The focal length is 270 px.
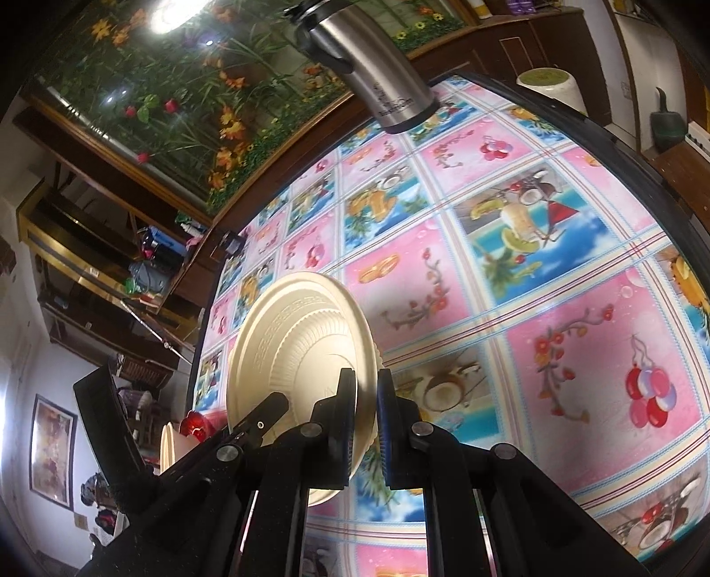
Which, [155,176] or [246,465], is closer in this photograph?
[246,465]

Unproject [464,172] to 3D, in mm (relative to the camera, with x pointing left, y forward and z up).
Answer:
(-120, 277, 156)

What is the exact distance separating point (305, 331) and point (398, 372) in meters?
0.09

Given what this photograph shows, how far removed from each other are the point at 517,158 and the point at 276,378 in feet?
1.05

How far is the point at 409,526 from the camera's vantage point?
0.486ft

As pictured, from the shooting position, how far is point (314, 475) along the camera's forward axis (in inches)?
2.62

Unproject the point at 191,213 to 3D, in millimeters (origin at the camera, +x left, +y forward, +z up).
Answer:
(1008, 1316, 542)

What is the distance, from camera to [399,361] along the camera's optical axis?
9.02 inches

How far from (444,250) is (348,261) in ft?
0.42

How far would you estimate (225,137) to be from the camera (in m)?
1.04

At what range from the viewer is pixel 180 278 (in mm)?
1503

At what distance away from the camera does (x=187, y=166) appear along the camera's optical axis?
1154 millimetres

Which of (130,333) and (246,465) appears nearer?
(246,465)

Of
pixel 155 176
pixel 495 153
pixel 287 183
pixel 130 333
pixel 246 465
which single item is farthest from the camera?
pixel 130 333

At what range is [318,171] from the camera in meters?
0.56

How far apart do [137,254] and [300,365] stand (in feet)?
7.90

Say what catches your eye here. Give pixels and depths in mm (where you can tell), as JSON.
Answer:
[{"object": "white stool", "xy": [550, 87]}, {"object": "bowl", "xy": [302, 351], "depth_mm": 196}]

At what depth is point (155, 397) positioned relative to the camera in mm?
3083
